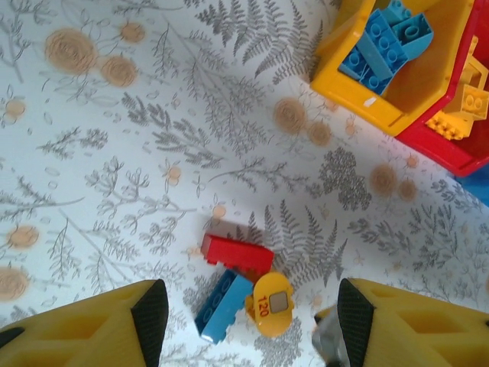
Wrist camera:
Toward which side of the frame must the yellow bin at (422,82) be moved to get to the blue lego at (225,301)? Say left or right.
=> left
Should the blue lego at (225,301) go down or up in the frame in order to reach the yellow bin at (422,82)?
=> up
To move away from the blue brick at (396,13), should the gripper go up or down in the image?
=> down
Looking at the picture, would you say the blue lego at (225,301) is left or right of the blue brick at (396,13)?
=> left
